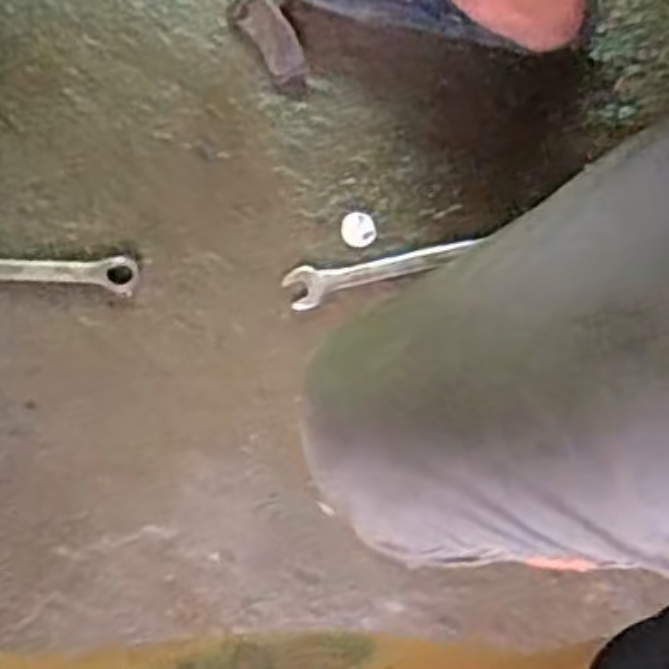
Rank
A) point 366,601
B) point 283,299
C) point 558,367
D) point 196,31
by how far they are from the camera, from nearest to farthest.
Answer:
1. point 558,367
2. point 366,601
3. point 283,299
4. point 196,31

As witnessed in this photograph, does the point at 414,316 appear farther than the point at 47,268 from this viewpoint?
No

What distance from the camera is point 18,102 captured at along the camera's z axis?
0.855 m

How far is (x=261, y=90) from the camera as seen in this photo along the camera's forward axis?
857 mm

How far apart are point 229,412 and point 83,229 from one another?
201 mm

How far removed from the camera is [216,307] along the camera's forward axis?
31.33 inches

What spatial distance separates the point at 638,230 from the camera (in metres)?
0.459

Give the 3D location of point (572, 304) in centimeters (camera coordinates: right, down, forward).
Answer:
(11.3, -1.4, 46.4)

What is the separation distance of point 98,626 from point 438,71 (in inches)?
21.27

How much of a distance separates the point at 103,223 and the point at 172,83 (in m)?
0.145

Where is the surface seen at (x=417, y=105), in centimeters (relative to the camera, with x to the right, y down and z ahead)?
(7.4, -20.2, 86.1)

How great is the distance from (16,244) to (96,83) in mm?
165

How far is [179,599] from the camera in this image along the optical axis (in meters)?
0.717

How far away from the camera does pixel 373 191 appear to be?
831mm

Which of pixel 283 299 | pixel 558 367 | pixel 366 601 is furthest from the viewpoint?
pixel 283 299

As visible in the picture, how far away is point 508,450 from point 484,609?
0.974ft

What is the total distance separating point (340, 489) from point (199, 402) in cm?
28.3

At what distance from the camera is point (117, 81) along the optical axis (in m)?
0.865

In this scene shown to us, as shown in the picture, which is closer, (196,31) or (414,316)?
(414,316)

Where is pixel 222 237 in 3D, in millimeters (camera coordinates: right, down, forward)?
(-93, -81, 814)

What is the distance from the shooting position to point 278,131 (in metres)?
0.845

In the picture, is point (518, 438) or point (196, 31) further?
point (196, 31)

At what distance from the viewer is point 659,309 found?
45.2 centimetres
